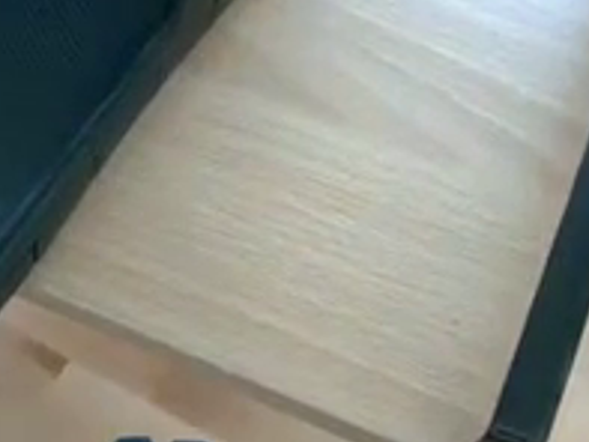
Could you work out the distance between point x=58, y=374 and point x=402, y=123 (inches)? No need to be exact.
~7 inches
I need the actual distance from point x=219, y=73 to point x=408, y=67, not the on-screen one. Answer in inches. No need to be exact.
~2 inches
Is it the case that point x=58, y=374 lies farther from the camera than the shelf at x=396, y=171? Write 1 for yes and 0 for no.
1
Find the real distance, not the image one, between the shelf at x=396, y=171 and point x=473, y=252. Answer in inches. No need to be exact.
~1 inch
